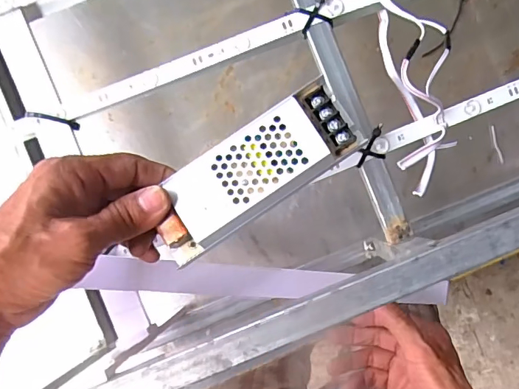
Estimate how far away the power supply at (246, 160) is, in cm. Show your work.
Edge pixels: (158, 232), (341, 110)
Real size ~ 14.2 cm
Size in the image = sqrt((341 - 158)**2 + (232 - 110)**2) = 220 px
Focal length ~ 460 px
Depth = focal length * real size / size in the image = 460 * 14.2 / 220 = 29.7 cm
